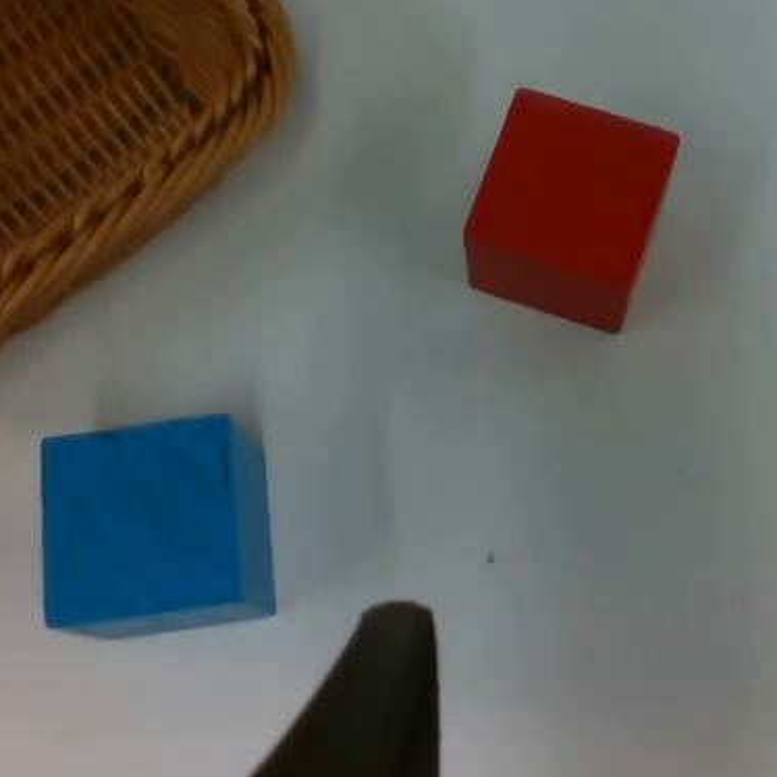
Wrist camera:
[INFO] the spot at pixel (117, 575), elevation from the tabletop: 5.1 cm
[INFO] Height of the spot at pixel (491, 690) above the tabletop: 0.0 cm
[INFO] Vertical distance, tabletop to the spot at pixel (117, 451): 5.1 cm
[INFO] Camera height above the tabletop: 37.5 cm
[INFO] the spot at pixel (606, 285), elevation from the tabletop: 4.5 cm
